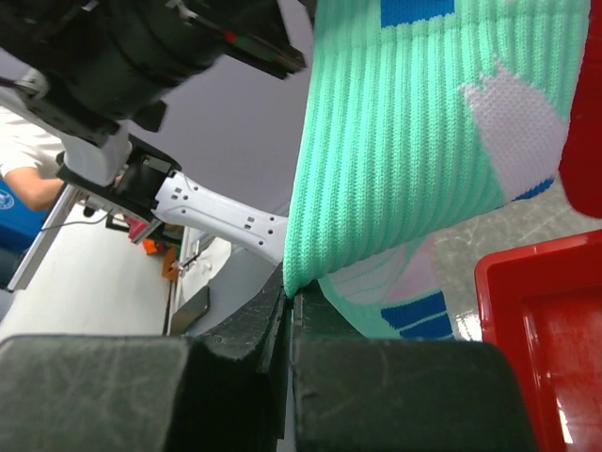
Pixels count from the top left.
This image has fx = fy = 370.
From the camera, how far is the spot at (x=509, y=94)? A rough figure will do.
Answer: 0.10m
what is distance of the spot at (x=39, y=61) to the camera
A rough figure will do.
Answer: 0.20m
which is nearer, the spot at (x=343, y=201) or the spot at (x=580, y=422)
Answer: The spot at (x=343, y=201)
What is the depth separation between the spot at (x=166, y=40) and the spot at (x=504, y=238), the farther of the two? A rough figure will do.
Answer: 0.27m
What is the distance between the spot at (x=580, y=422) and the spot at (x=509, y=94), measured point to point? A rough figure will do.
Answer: 0.35m
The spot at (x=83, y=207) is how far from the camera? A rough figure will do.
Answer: 0.80m
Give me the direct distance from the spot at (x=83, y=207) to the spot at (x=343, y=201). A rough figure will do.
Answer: 0.86m
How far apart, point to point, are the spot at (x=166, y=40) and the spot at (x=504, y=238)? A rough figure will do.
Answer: 0.43m
